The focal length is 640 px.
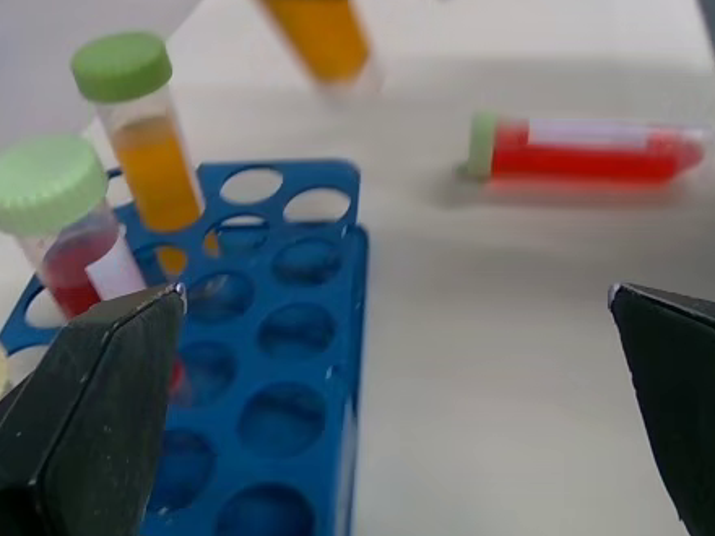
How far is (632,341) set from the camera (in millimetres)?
95

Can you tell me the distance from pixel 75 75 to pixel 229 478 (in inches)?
5.75

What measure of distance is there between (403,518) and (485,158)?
0.187 metres

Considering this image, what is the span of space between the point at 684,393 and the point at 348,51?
17.3 cm

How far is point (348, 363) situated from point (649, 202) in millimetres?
192

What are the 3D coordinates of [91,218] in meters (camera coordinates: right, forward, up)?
(-0.074, 0.177, 0.014)

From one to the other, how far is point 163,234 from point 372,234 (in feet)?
0.338

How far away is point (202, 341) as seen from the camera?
0.219 m

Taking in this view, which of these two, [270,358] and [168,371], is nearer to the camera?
[168,371]

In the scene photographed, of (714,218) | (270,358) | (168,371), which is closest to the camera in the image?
(168,371)

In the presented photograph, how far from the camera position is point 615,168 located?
31.4 centimetres

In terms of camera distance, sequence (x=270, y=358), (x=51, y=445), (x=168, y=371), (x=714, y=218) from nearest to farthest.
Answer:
1. (x=51, y=445)
2. (x=168, y=371)
3. (x=270, y=358)
4. (x=714, y=218)

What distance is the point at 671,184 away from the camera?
0.326 metres

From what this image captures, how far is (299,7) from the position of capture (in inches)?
8.16

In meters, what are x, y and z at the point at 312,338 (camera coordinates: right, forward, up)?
(-0.016, 0.224, -0.025)

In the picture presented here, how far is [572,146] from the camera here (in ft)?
1.028

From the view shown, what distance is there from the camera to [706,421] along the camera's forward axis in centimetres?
7.7

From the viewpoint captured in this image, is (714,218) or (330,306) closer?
(330,306)

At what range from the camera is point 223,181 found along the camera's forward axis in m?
0.284

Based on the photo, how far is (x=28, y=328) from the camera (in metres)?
0.223

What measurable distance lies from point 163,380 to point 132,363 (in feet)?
0.043

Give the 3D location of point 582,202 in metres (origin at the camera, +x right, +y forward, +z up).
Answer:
(0.112, 0.321, 0.033)

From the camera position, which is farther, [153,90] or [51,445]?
[153,90]
